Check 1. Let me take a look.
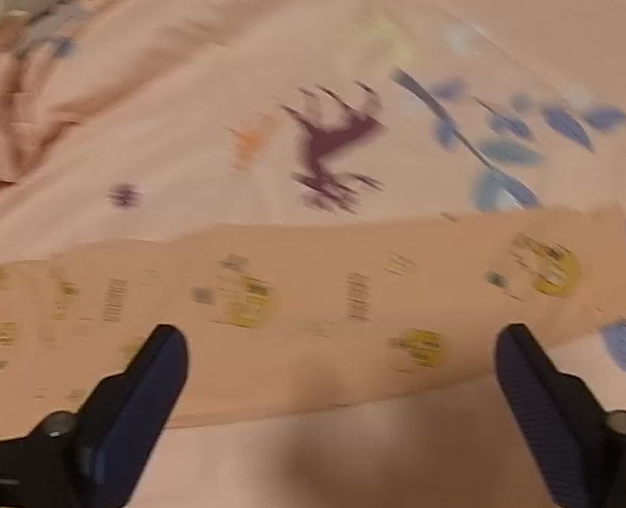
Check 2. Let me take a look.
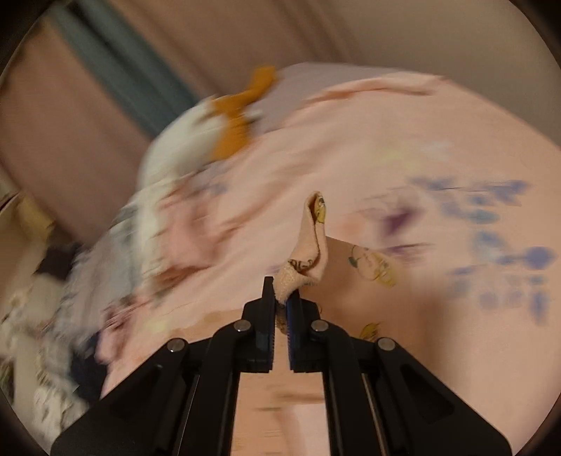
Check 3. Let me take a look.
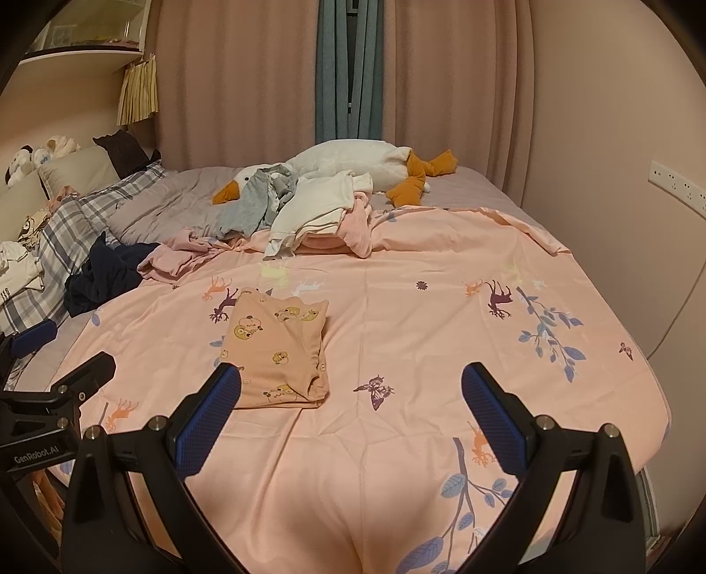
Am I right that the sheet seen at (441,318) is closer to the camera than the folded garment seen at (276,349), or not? no
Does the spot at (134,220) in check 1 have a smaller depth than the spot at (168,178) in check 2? yes
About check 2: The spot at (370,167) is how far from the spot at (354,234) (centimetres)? 13.7
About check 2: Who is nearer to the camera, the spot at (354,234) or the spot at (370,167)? spot at (354,234)
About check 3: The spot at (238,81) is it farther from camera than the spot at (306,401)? yes
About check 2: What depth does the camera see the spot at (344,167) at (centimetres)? 38.7
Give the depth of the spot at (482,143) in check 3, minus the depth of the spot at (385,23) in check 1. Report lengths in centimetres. 83.0
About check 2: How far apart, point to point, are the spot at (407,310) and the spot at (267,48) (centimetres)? 124.3
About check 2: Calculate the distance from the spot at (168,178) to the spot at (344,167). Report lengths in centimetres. 39.0
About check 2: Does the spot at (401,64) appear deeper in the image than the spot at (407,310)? yes
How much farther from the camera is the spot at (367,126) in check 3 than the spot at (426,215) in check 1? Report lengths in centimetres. 92.3
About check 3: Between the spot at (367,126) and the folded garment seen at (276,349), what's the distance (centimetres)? 123.7
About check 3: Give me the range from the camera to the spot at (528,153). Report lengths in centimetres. 121.4
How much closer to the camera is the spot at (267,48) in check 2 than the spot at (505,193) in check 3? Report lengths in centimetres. 55.3
